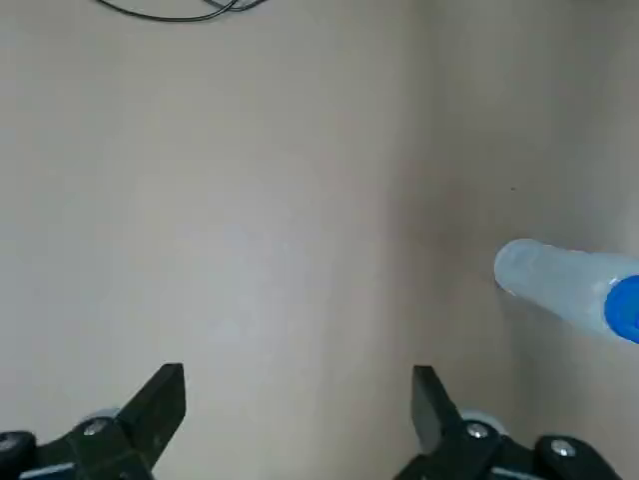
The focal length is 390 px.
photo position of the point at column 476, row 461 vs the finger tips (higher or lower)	Lower
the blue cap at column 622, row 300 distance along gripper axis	0.197 meters
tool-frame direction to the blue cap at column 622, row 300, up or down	Down
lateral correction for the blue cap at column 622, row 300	Right
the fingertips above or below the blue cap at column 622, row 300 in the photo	Below
